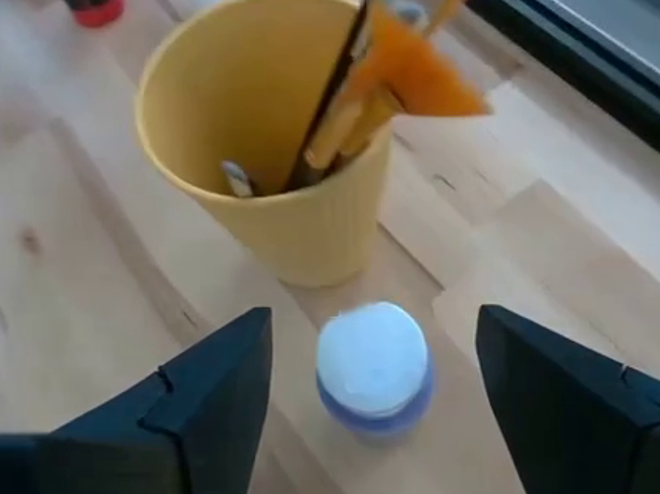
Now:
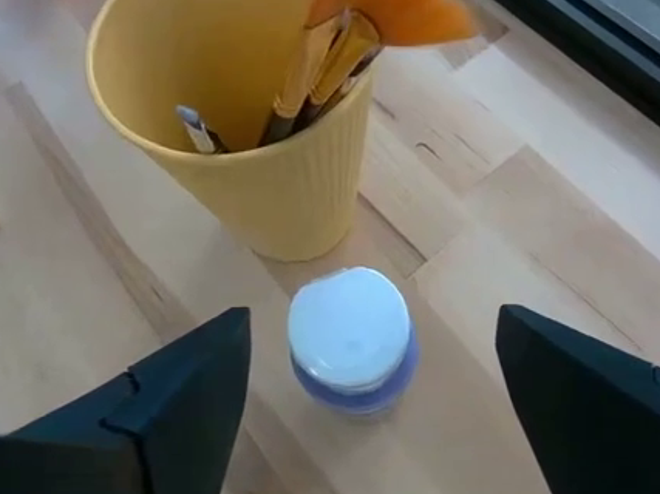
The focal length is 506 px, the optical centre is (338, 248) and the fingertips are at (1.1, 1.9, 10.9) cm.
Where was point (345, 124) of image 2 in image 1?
[368, 171]
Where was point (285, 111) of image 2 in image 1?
[316, 163]
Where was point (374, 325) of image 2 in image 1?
[395, 356]
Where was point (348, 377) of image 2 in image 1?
[370, 403]
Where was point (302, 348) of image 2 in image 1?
[328, 375]
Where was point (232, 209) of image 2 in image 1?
[262, 243]
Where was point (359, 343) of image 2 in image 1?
[381, 371]
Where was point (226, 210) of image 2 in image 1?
[257, 244]
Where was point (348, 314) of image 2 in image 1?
[372, 345]
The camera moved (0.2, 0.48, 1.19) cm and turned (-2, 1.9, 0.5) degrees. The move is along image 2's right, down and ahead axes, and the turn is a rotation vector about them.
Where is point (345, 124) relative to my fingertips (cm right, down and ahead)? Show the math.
Match in image 1: (368, 171)
Lens distortion: small
With the camera's turn undone = (368, 171) rotated by (2, -1.9, -0.5) degrees = (351, 153)
Disparity in y = 153 − 124 = 29 px
Pixels from centre = 153 − 248 = -95 px
Depth = (focal length × move down − pixels from centre × move ahead) / disparity = (506 × 0.48 − (-95) × 1.19) / 29 = (242.88 − (-113.05)) / 29 = 355.93 / 29 = 12.3 cm
Right of the camera = (x − centre x) × depth / focal length = (345 − 338) × 12.3 / 506 = 0.2 cm
Down from the camera = (y − centre y) × depth / focal length = (124 − 248) × 12.3 / 506 = -3.0 cm
From the fingertips = (right, down, depth) − fingertips = (0.2, -3.0, 12.3) − (1.1, 1.9, 10.9) = (-0.9, -4.9, 1.4) cm
Between the fingers? no
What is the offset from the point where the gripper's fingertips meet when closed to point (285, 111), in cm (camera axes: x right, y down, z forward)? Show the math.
Match in image 1: (316, 163)
Lens distortion: small
With the camera's turn undone = (316, 163) rotated by (2, -1.9, -0.5) degrees = (298, 145)
Disparity in y = 145 − 111 = 34 px
Pixels from centre = 145 − 248 = -103 px
Depth = (focal length × move down − pixels from centre × move ahead) / disparity = (506 × 0.48 − (-103) × 1.19) / 34 = (242.88 − (-122.57)) / 34 = 365.45 / 34 = 10.7 cm
Right of the camera = (x − centre x) × depth / focal length = (285 − 338) × 10.7 / 506 = -1.1 cm
Down from the camera = (y − centre y) × depth / focal length = (111 − 248) × 10.7 / 506 = -2.9 cm
From the fingertips = (right, down, depth) − fingertips = (-1.1, -2.9, 10.7) − (1.1, 1.9, 10.9) = (-2.2, -4.8, -0.2) cm
Between the fingers? no
